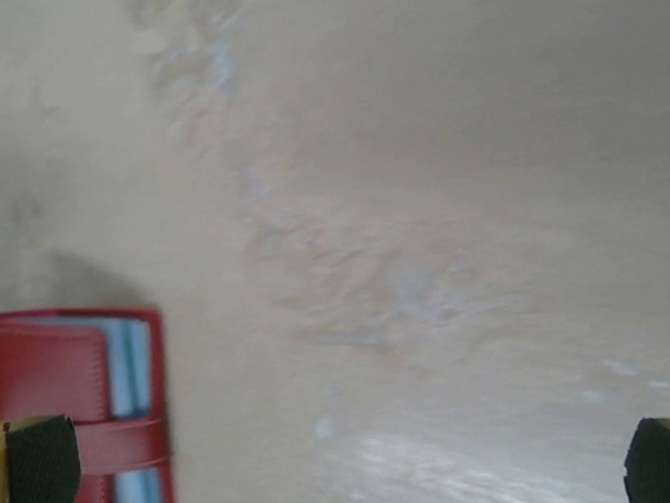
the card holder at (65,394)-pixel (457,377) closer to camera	pixel (457,377)
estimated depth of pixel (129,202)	24.1 centimeters
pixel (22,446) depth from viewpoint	8.3 centimeters
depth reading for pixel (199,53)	21.2 centimeters
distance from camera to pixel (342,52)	17.6 centimeters
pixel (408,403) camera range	17.3 centimeters
